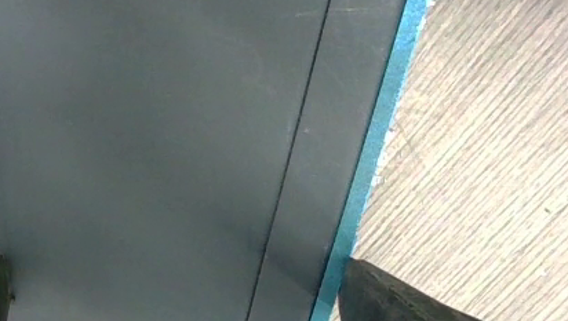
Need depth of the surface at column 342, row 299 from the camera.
The range from the camera to the surface at column 342, row 299 is 0.147 metres.
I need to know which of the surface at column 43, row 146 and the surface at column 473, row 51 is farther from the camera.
Given the surface at column 43, row 146 and the surface at column 473, row 51, the farther one from the lens is the surface at column 473, row 51.
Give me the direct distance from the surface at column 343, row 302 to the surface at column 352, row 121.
The distance separating the surface at column 343, row 302 and the surface at column 352, row 121 is roughly 0.043 metres.
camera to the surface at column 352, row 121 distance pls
The camera sees the surface at column 352, row 121 at a depth of 0.138 metres.
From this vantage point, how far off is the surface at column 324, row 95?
The depth at the surface at column 324, row 95 is 0.135 metres.
